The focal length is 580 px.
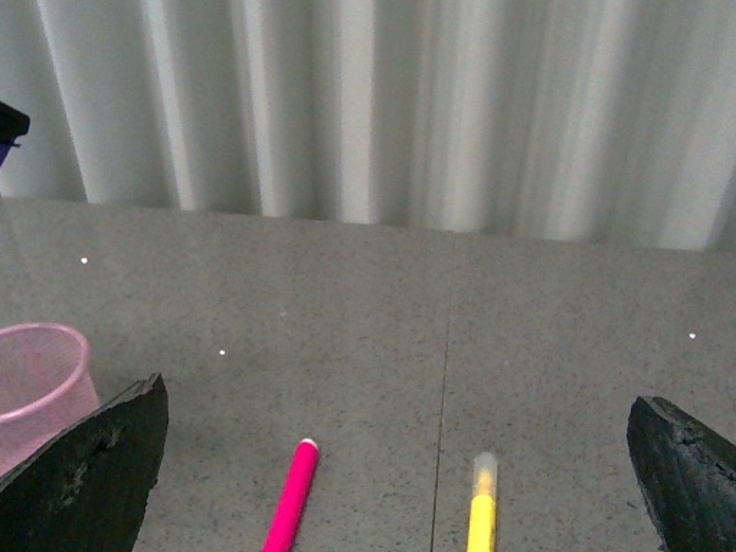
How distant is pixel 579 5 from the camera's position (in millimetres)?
582

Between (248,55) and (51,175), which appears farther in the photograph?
(51,175)

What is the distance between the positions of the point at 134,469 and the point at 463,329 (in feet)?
1.511

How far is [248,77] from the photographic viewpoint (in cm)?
67.6

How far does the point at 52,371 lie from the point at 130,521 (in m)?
0.335

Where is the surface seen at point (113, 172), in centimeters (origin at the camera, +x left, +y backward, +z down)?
(34.0, -75.3, -13.8)

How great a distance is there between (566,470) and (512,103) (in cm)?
41.0

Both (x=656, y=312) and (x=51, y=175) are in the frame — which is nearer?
(x=656, y=312)

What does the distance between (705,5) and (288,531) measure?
607 mm

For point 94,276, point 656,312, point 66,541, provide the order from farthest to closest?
point 94,276, point 656,312, point 66,541

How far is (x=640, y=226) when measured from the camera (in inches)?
27.30

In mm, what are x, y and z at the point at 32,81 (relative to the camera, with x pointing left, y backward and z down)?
(427, -714, -248)

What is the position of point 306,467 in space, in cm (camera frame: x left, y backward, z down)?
(4.1, -37.6, 12.6)

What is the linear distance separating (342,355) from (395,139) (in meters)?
0.298

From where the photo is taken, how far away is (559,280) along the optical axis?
0.609 m

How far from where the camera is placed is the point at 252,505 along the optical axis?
36.0 cm

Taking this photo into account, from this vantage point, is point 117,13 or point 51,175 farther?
point 51,175

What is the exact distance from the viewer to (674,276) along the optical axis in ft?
2.046

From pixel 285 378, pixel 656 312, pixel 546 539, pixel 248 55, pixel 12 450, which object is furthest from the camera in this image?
pixel 248 55

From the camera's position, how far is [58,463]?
74 millimetres

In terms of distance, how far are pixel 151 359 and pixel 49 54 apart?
1.498 ft

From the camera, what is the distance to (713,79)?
0.590 metres

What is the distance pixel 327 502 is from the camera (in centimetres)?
36.3
